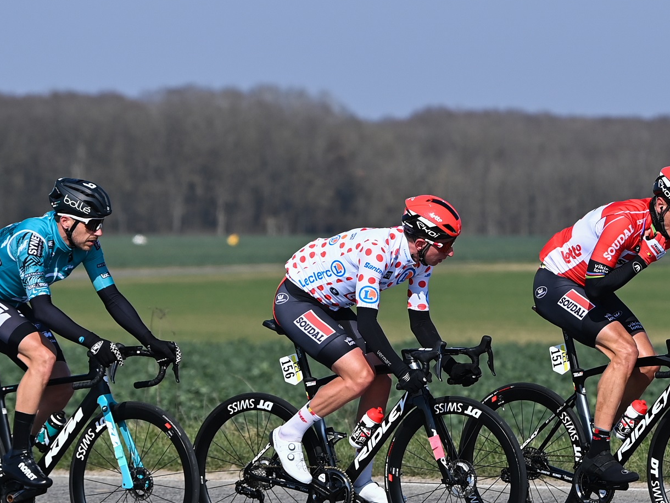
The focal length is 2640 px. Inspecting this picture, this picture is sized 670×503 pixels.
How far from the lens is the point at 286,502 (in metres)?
14.6

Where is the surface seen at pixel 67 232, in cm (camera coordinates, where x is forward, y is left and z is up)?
(1344, 136, 10)

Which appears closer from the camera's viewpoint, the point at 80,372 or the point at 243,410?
the point at 243,410

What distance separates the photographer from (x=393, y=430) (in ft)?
45.9

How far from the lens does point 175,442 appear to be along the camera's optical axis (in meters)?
13.0

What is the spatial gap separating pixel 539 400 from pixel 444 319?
213ft

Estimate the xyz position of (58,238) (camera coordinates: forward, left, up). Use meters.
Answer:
(13.47, 1.41, 0.07)

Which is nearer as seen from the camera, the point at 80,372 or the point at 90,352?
the point at 90,352

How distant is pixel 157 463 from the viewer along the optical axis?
525 inches

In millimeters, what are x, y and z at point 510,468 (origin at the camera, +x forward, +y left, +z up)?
(12981, -862, -1065)

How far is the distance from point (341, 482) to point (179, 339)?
4778 cm

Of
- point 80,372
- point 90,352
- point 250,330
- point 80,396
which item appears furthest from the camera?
point 250,330

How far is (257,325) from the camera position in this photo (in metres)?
74.1

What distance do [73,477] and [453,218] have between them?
2.39m

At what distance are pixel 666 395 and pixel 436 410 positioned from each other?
1243mm

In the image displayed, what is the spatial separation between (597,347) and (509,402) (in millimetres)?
687

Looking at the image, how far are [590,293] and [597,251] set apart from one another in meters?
0.24

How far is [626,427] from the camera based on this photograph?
14247 mm

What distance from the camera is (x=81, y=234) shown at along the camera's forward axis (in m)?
13.4

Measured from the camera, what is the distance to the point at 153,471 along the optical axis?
44.0 ft

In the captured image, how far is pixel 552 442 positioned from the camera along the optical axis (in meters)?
14.6

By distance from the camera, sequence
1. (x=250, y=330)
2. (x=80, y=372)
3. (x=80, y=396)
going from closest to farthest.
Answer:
(x=80, y=396)
(x=80, y=372)
(x=250, y=330)
